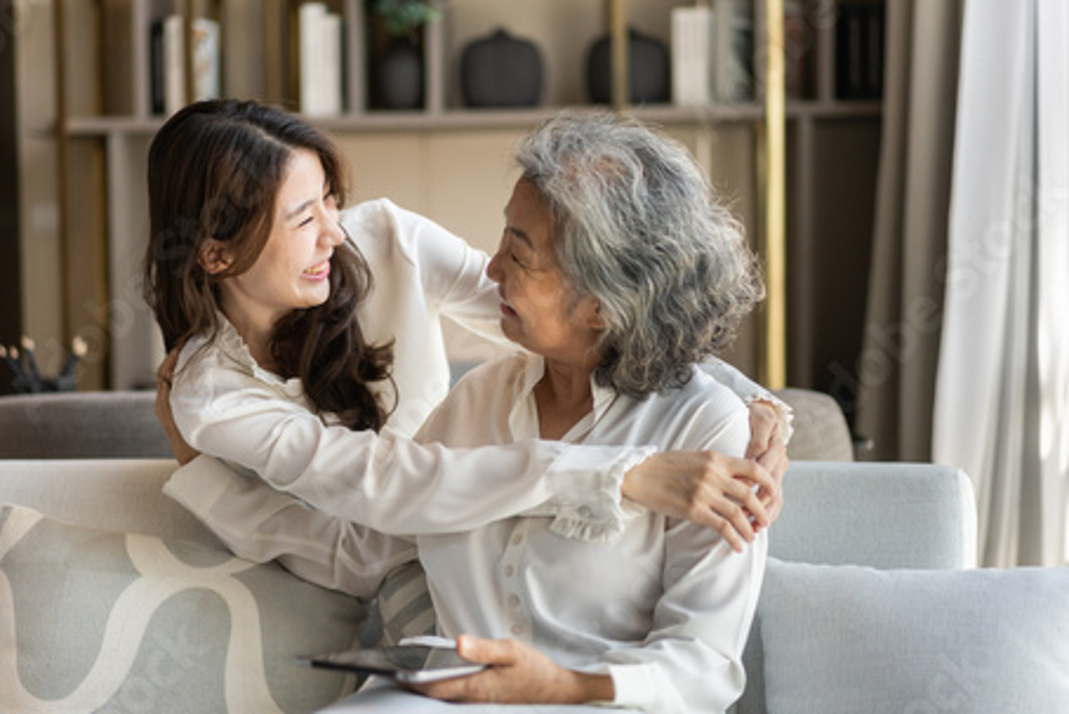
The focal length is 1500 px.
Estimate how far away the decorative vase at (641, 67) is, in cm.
443.8
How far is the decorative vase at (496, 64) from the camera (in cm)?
445.7
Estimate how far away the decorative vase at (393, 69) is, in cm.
449.2
